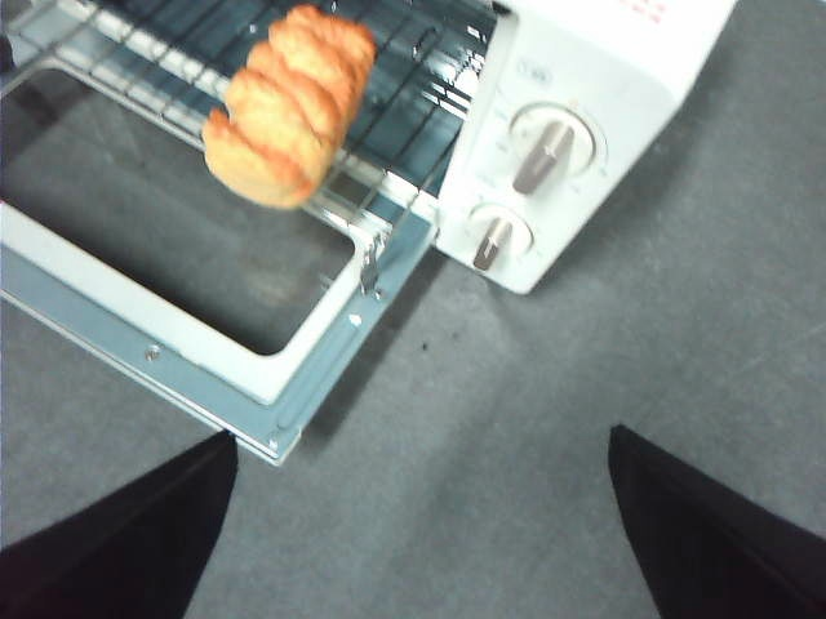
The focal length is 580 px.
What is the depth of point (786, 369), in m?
0.40
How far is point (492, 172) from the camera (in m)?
0.28
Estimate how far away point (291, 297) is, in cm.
36.8
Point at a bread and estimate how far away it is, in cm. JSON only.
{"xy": [291, 105], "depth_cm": 27.1}
